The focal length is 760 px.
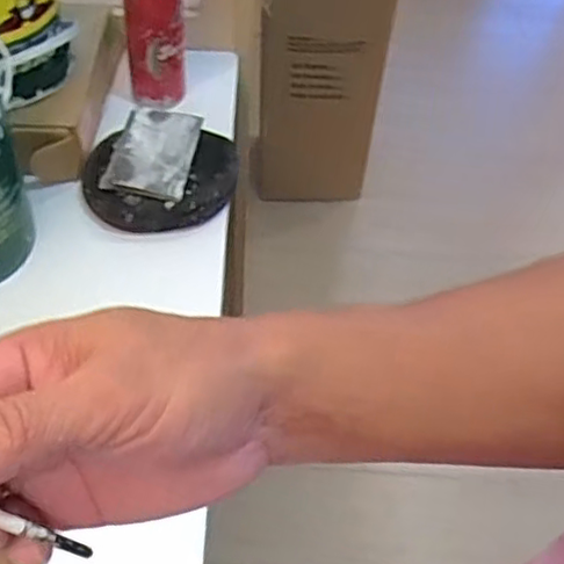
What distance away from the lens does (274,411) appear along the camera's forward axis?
0.938ft

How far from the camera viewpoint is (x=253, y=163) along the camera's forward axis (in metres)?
1.77

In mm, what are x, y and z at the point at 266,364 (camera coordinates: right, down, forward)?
(-6, 31, 282)

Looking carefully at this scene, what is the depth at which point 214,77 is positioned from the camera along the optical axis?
3.318 feet

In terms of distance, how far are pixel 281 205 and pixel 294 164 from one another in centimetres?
11.7

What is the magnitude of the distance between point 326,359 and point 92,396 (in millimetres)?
101

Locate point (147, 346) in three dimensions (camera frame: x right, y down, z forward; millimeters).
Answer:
(-46, 22, 258)

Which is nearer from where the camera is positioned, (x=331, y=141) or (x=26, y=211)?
(x=26, y=211)

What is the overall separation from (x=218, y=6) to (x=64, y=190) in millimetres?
646

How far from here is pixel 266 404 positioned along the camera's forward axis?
28.2 cm

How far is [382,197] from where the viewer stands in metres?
1.89

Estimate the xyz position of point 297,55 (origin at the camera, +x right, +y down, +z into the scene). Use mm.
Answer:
(31, -455, 1518)

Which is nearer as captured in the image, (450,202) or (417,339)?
(417,339)

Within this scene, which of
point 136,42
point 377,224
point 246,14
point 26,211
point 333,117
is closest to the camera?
point 26,211

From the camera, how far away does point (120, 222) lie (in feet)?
2.61

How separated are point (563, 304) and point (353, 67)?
1308 mm

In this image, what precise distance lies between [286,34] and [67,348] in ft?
4.34

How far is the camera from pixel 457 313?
34.4cm

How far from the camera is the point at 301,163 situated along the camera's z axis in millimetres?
1787

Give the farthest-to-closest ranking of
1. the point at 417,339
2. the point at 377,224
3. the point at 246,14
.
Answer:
the point at 377,224, the point at 246,14, the point at 417,339

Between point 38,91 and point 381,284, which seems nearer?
point 38,91

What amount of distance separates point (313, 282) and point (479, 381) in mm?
1427

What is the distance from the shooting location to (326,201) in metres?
1.88
